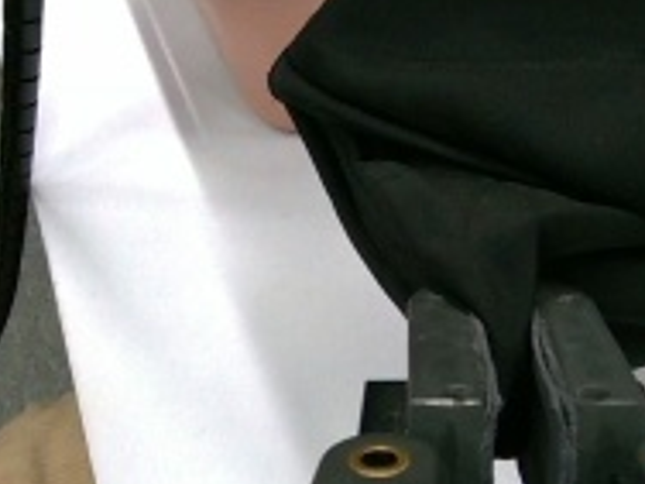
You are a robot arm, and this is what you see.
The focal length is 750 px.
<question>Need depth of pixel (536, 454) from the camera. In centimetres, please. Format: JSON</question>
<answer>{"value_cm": 8.5}</answer>
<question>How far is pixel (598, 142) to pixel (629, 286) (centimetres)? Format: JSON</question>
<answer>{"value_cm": 2.3}</answer>
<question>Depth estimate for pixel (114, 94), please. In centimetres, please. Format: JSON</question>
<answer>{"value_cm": 35.1}</answer>
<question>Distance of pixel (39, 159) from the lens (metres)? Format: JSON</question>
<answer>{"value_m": 0.330}</answer>
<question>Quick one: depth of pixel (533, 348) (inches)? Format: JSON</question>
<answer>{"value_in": 3.5}</answer>
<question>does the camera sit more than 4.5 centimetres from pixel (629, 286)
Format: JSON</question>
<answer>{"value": true}</answer>
